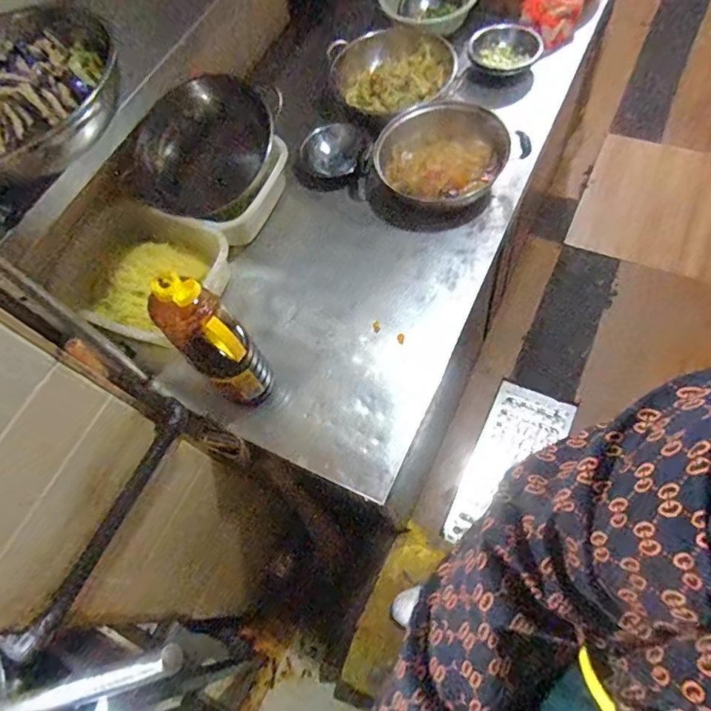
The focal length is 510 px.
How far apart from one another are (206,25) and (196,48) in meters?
0.05

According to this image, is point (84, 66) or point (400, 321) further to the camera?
point (400, 321)

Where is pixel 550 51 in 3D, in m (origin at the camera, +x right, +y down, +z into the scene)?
(0.491, -0.765, 1.273)

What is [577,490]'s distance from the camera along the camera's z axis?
0.27 m

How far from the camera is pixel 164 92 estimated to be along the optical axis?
3.395 ft

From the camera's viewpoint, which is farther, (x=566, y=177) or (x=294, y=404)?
(x=566, y=177)

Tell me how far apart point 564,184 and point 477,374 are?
1107mm

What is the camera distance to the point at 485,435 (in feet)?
5.57

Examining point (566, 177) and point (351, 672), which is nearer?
point (351, 672)

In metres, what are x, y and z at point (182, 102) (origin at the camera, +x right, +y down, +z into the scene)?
(-0.361, -0.527, 1.055)

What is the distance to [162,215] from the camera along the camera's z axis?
1076mm

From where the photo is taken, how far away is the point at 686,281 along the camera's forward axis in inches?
76.23

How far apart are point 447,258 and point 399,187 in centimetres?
19.1

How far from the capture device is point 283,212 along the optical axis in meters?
1.14

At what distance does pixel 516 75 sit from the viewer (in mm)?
1232

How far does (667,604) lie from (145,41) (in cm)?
120.0

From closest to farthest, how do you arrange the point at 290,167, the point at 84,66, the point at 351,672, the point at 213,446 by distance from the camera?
the point at 84,66
the point at 213,446
the point at 290,167
the point at 351,672

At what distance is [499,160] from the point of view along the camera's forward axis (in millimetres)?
1067

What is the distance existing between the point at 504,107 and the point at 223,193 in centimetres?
70.4

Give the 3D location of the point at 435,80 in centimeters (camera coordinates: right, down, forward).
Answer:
(19.6, -67.2, 123.6)

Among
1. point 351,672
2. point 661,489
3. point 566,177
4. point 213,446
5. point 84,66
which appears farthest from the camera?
point 566,177

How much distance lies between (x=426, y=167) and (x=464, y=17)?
59.8cm

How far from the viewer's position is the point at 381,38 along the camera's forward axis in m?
1.25
